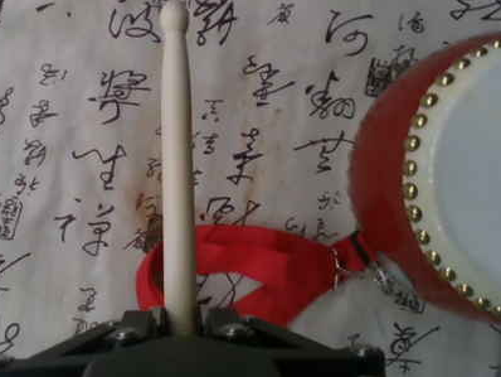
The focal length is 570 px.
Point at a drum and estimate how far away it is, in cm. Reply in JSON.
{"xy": [470, 169], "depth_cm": 30.9}
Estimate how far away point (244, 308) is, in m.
0.410
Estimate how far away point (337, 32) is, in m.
0.426
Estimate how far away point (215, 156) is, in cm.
42.1
